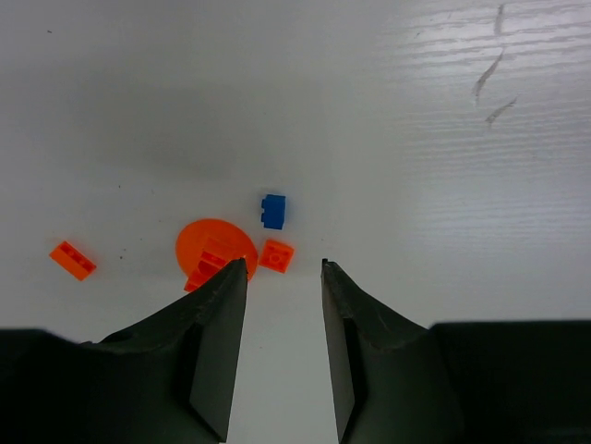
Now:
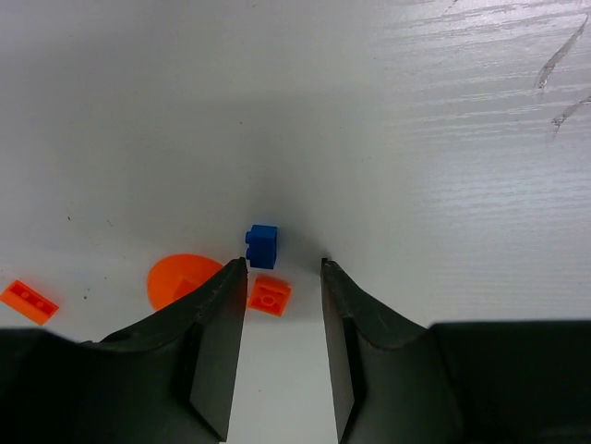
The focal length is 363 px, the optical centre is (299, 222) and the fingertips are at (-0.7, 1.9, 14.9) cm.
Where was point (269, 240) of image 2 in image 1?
[279, 207]
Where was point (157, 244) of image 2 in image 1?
[188, 210]
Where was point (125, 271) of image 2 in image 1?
[157, 233]
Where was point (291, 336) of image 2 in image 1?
[293, 292]
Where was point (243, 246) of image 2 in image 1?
[259, 211]
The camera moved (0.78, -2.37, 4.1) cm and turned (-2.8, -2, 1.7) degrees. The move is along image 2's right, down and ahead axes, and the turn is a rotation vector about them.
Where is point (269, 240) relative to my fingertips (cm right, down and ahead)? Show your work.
Same point in image 1: (279, 207)
Lens distortion: small
With the camera's turn undone = (279, 207) rotated by (2.8, 2, -1.7) degrees = (291, 190)
Parallax in y = 190 − 240 = -50 px
Pixels from centre = 190 − 222 = -32 px
Depth = (focal length × move down − pixels from centre × move ahead) ÷ parallax = (363 × (-2.37) − (-32) × 4.1) ÷ (-50) = (-860.31 − (-131.2)) ÷ (-50) = -729.11 ÷ (-50) = 14.6 cm
Right of the camera = (x − centre x) × depth ÷ focal length = (269 − 299) × 14.6 ÷ 363 = -1.2 cm
Down from the camera = (y − centre y) × depth ÷ focal length = (240 − 222) × 14.6 ÷ 363 = 0.7 cm
Offset = (right, down, depth) − fingertips = (-1.2, 0.7, 14.6) − (-0.7, 1.9, 14.9) = (-0.5, -1.2, -0.3) cm
Between the fingers? maybe
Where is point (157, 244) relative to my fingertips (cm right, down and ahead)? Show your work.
Same point in image 1: (188, 210)
Lens distortion: small
With the camera's turn undone = (188, 210) rotated by (2.8, 2, -1.7) degrees = (201, 196)
Parallax in y = 196 − 244 = -48 px
Pixels from centre = 196 − 222 = -26 px
Depth = (focal length × move down − pixels from centre × move ahead) ÷ parallax = (363 × (-2.37) − (-26) × 4.1) ÷ (-48) = (-860.31 − (-106.6)) ÷ (-48) = -753.71 ÷ (-48) = 15.7 cm
Right of the camera = (x − centre x) × depth ÷ focal length = (157 − 299) × 15.7 ÷ 363 = -6.1 cm
Down from the camera = (y − centre y) × depth ÷ focal length = (244 − 222) × 15.7 ÷ 363 = 1.0 cm
Offset = (right, down, depth) − fingertips = (-6.1, 1.0, 15.7) − (-0.7, 1.9, 14.9) = (-5.4, -0.9, 0.8) cm
Between the fingers? no
